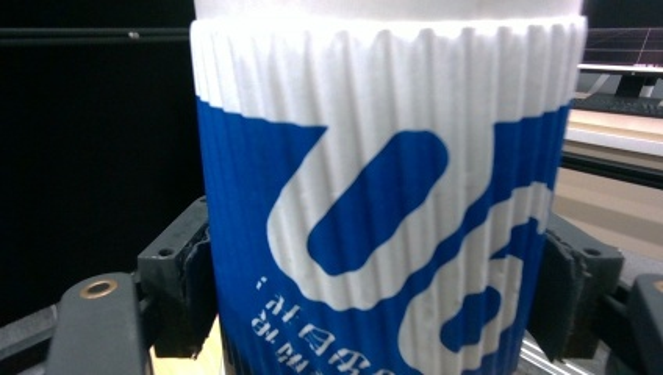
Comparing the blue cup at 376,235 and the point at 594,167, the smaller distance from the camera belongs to the blue cup at 376,235.
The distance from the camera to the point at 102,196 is 112.6 centimeters.
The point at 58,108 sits 93.3 centimeters from the camera.
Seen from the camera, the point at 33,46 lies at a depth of 84.5 centimeters.
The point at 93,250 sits 118.3 centimeters from the camera.
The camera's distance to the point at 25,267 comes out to 104.8 centimeters.
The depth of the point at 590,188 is 119.8 centimeters.
